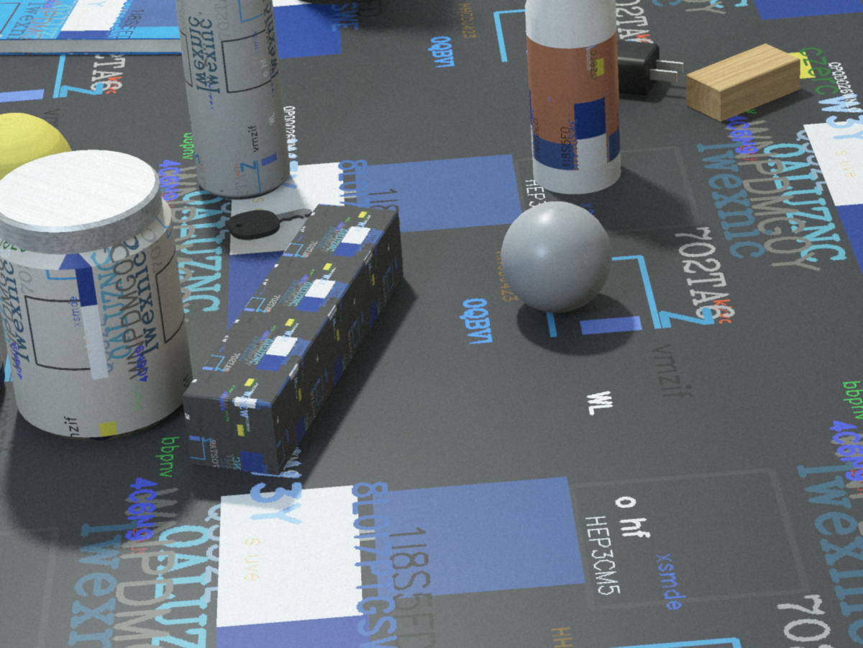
Depth of pixel column 126, row 45 from the viewer? [meters] Use a full sentence.
=> The range from the camera to pixel column 126, row 45 is 1.62 m.
Of the ball at column 556, row 257 and the block at column 743, row 82, which lies nearer to the camera? Use a full sentence.
=> The nearer to the camera, of the ball at column 556, row 257 and the block at column 743, row 82, is the ball.
The ball at column 556, row 257 is how far from the key at column 261, row 222? [meters] Use a full sentence.
=> In the real scene, the key at column 261, row 222 and the ball at column 556, row 257 are separated by 0.21 m, point to point.
Please report the distance between the lens and the key at column 261, row 222. [meters] Use a full sentence.
=> The camera is separated from the key at column 261, row 222 by 1.41 m.
Tell me how far into the scene the charger at column 643, row 67 sits, measured from the camera. [meters] Use a full sentence.
=> The charger at column 643, row 67 lies at roughly 1.51 m from the camera.
What's the camera depth reading for pixel column 301, row 348? [meters] Use a full sentence.
=> From where the picture was taken, pixel column 301, row 348 is about 1.22 m away.
I'm trying to figure out if pixel column 770, row 87 or pixel column 854, row 437 is closer to the camera. Which? Use a full sentence.
=> Checking pixel column 770, row 87 against pixel column 854, row 437, the one with less depth is pixel column 854, row 437.
